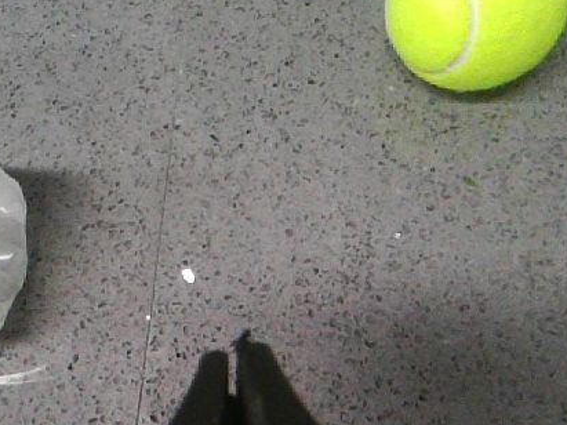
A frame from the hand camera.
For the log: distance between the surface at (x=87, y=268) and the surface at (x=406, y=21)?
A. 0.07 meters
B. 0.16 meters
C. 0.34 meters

B. 0.16 meters

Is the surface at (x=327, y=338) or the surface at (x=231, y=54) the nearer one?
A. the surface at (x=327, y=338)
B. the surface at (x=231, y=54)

A. the surface at (x=327, y=338)

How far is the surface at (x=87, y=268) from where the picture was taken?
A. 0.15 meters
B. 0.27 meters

B. 0.27 meters

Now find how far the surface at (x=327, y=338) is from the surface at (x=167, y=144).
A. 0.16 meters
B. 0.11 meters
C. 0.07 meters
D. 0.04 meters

B. 0.11 meters

